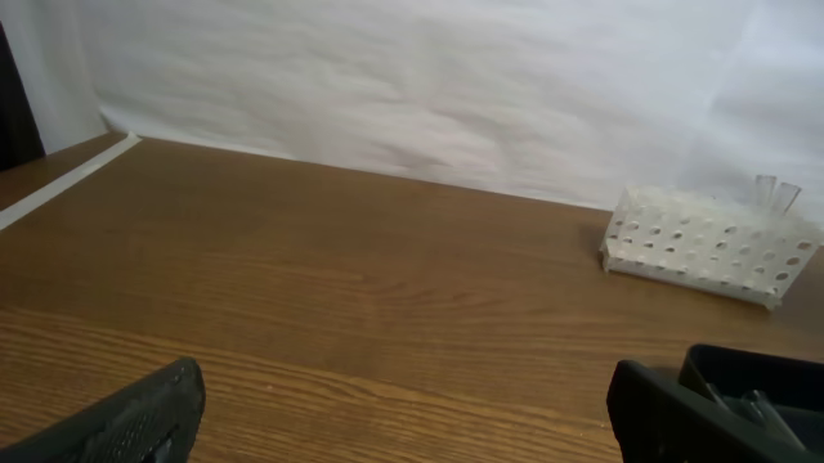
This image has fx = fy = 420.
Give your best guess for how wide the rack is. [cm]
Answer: It's about 9.5 cm across.
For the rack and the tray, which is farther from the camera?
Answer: Looks like the rack.
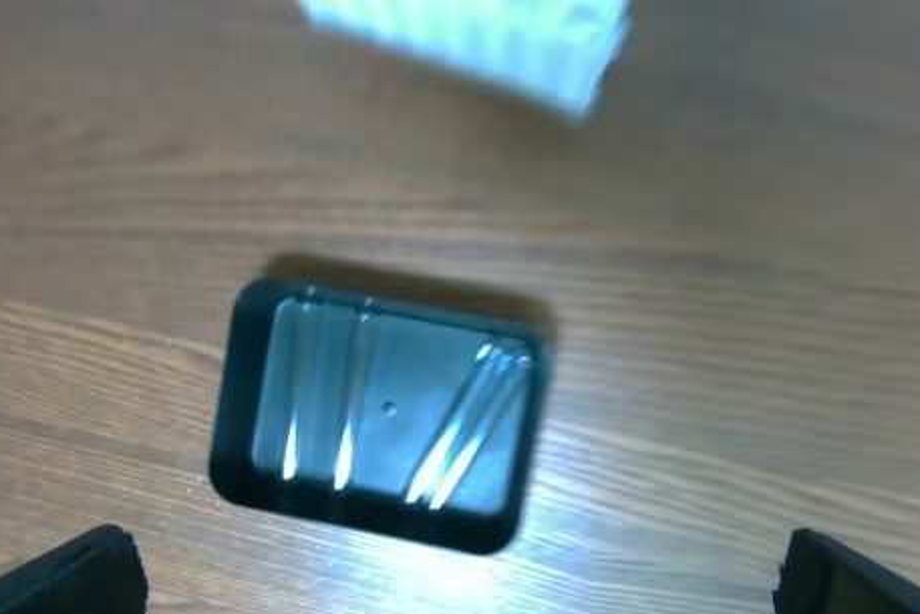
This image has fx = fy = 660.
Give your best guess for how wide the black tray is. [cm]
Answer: It's about 18.5 cm across.
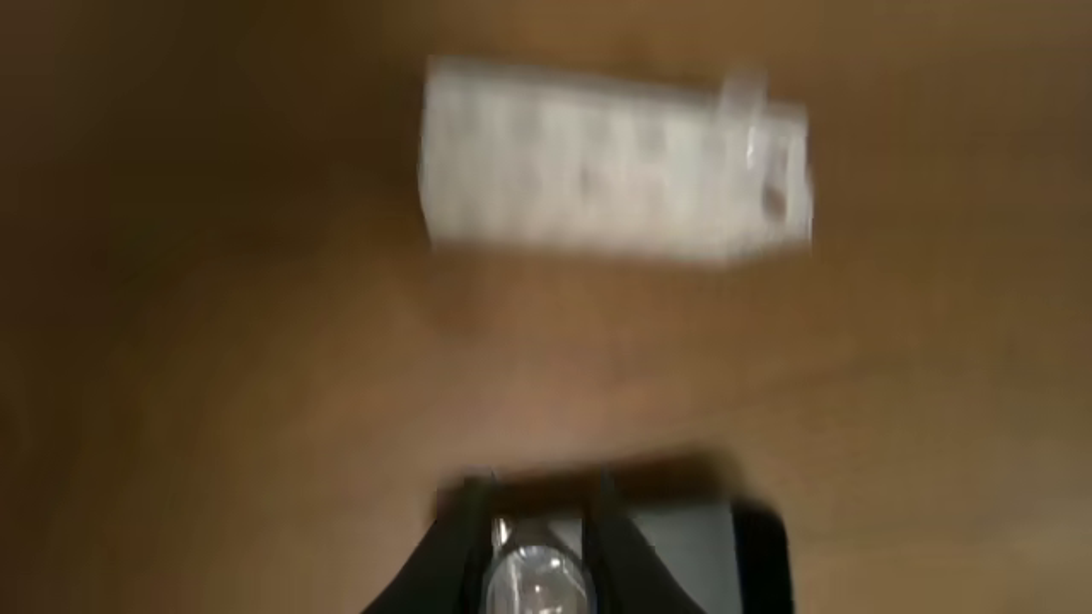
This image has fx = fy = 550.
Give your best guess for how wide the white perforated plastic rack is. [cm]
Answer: It's about 11.1 cm across.
